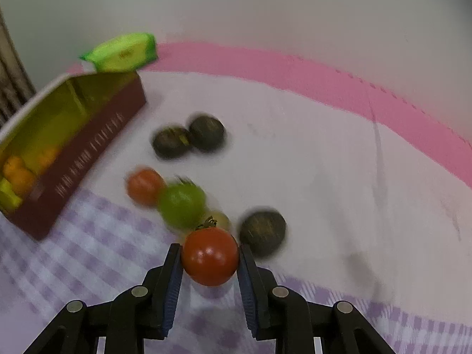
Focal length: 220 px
<question>To list the green tomato at pixel 181,207 ahead of the dark wrinkly fruit at pixel 263,229 when naming things across the image from one edge to the other, which edge, right or left, do you begin at?</question>
<answer>Left.</answer>
<question>If the green tomato at pixel 181,207 slid steadily rightward across the picture while the dark wrinkly fruit at pixel 263,229 stayed put, would their side-to-side gap shrink at first?</question>
<answer>Yes.</answer>
<question>Making a collage where they overlap and the real depth order is kept, which of the red tomato at pixel 210,253 or the green tomato at pixel 181,207 goes behind?</question>
<answer>The green tomato.</answer>
<question>Would the green tomato at pixel 181,207 need a longer hook than the red tomato at pixel 210,253 to pull it in to the camera?</question>
<answer>Yes.</answer>
